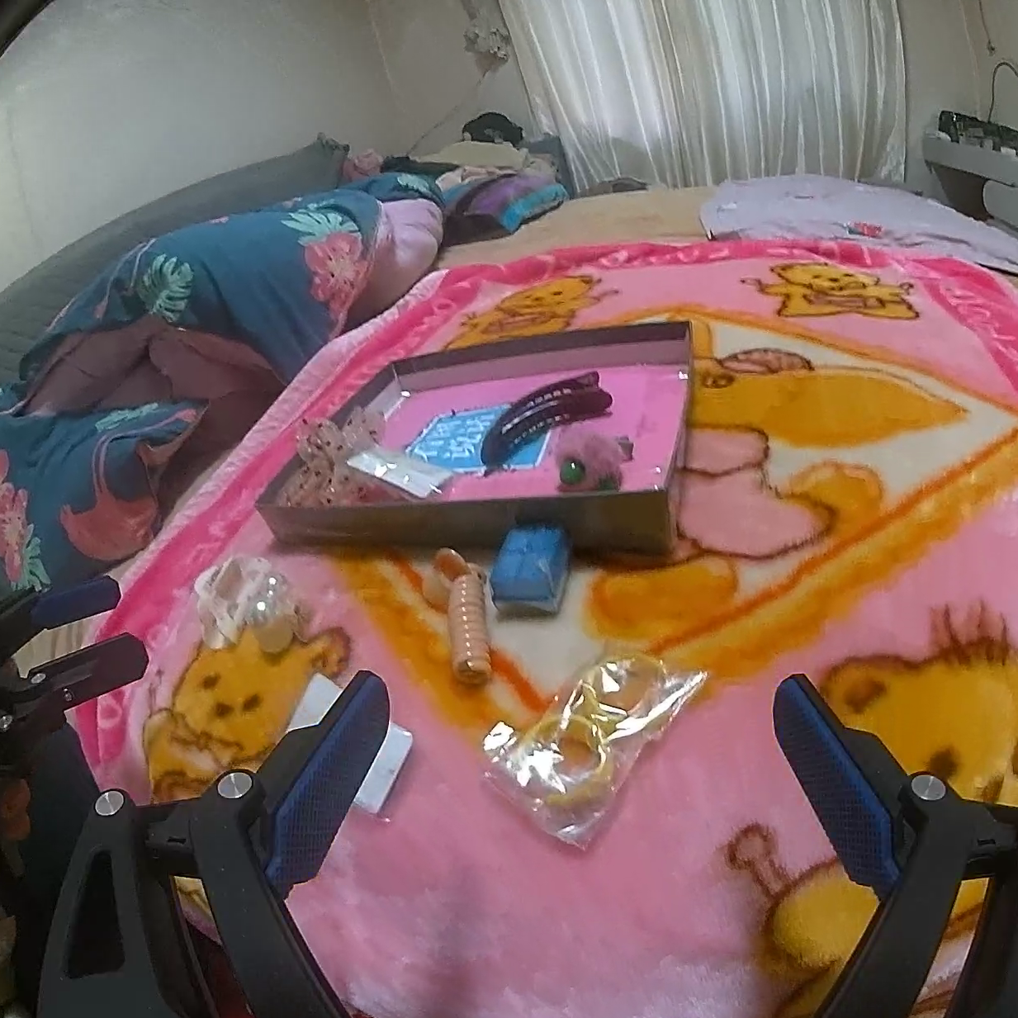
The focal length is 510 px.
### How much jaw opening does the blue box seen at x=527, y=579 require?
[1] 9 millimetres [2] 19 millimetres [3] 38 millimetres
3

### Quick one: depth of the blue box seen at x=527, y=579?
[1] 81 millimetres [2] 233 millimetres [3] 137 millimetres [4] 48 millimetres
2

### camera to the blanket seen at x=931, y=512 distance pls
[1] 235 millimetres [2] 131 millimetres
1

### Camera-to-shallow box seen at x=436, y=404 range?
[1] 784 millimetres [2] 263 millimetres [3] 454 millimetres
3

